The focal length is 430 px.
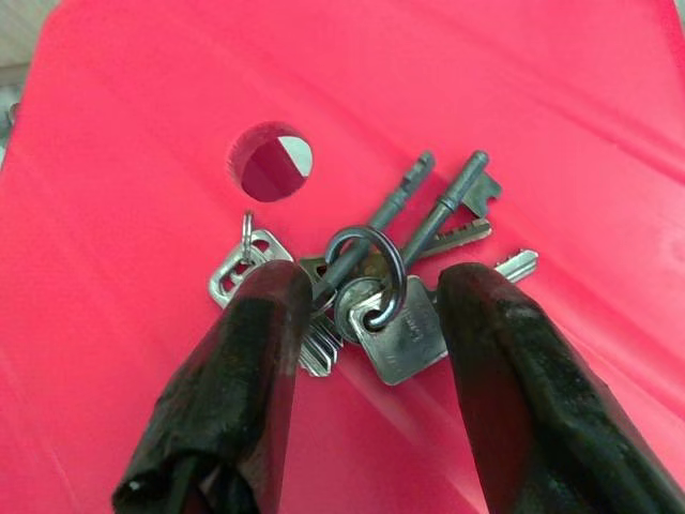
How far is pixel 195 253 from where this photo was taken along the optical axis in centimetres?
13.8

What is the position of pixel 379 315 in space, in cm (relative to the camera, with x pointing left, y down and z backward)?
(-0.9, 1.5, -10.8)

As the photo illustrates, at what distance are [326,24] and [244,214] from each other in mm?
74

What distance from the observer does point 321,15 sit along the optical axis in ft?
0.502

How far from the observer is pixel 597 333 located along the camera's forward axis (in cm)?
10.3

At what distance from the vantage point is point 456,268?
0.109 m

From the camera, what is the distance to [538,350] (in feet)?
0.210

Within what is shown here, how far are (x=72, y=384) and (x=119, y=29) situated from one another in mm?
147

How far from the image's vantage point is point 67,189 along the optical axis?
0.164 m

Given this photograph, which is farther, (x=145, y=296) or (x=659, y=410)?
(x=145, y=296)

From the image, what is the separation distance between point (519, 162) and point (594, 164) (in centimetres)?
1.9

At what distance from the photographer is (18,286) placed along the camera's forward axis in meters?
0.154

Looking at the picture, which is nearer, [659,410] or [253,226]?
[659,410]

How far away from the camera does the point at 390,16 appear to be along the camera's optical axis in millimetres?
144

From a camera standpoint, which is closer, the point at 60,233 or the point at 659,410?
the point at 659,410

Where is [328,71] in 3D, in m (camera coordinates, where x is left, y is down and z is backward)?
(0.005, -0.061, -0.145)

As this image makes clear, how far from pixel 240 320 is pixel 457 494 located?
0.066 meters
